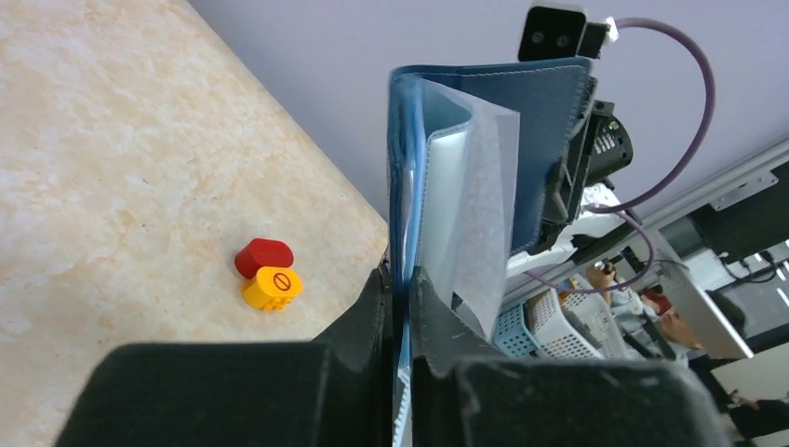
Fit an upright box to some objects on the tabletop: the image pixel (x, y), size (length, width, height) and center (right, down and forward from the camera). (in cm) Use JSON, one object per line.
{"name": "yellow toy block", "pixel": [271, 289], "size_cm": [5.9, 4.1, 3.3], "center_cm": [-14.4, 8.0, 47.2]}
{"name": "red toy block", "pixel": [260, 252], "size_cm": [5.6, 3.8, 3.4], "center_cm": [-16.0, 4.5, 49.0]}

